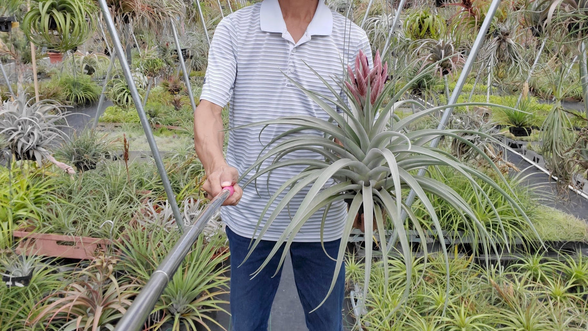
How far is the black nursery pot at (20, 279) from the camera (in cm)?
145.1
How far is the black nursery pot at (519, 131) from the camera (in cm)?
392.4
